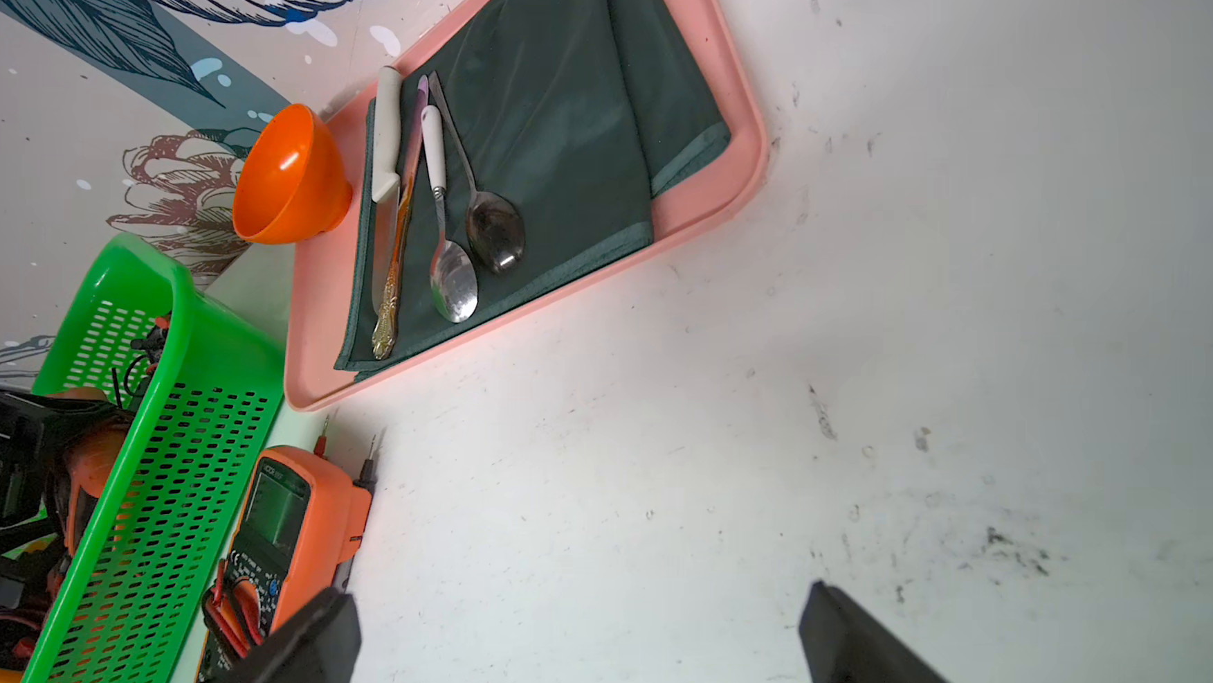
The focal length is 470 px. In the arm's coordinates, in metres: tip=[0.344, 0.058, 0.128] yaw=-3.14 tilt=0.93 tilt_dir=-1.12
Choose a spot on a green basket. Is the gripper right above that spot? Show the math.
Green basket: pixel (127, 600)
Where the gripper would land: (722, 567)
Error right in the picture ≈ -0.405 m
Error up in the picture ≈ -0.036 m
Picture right, in the arm's axes = (cos(yaw), sin(yaw)) = (cos(-3.14), sin(-3.14)) = (-1.000, -0.002)
Picture up, in the arm's axes = (-sin(yaw), cos(yaw)) = (0.002, -1.000)
Move = error right × picture right + error up × picture up = -0.405 × (-1.000, -0.002) + (-0.036) × (0.002, -1.000) = (0.405, 0.037) m
Goal = tip + move = (0.344, 0.058) + (0.405, 0.037) = (0.749, 0.095) m
Length of the move = √(0.405² + 0.037²) = 0.407 m
Lined up (within 0.02 m)? 0.407 ≥ 0.02, so no
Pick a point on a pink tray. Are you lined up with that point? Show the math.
Pink tray: pixel (718, 190)
Where the gripper would land: (722, 567)
Error right in the picture ≈ 0.016 m
Error up in the picture ≈ 0.161 m
Picture right, in the arm's axes = (cos(yaw), sin(yaw)) = (cos(-3.14), sin(-3.14)) = (-1.000, -0.002)
Picture up, in the arm's axes = (-sin(yaw), cos(yaw)) = (0.002, -1.000)
Move = error right × picture right + error up × picture up = 0.016 × (-1.000, -0.002) + 0.161 × (0.002, -1.000) = (-0.016, -0.161) m
Goal = tip + move = (0.344, 0.058) + (-0.016, -0.161) = (0.328, -0.103) m
Length of the move = √((-0.016)² + (-0.161)²) = 0.162 m
Lined up (within 0.02 m)? 0.162 ≥ 0.02, so no
